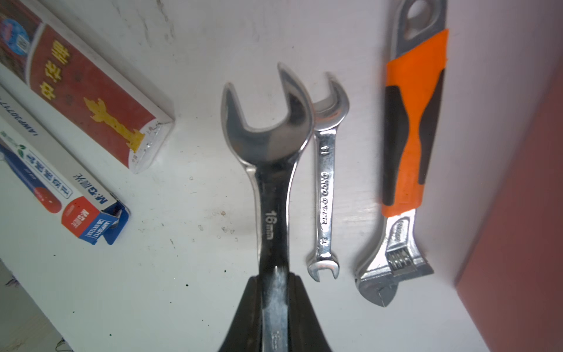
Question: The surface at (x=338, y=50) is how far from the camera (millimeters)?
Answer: 116 millimeters

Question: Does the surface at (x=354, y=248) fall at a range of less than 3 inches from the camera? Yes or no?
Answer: no

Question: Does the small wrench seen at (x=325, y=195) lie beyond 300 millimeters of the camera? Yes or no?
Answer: no

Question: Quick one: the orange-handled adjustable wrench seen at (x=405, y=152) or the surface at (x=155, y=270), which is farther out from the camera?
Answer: the surface at (x=155, y=270)

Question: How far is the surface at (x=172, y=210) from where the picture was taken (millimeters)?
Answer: 173 millimeters

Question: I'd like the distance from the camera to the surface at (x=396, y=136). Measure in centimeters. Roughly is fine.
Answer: 12 centimeters

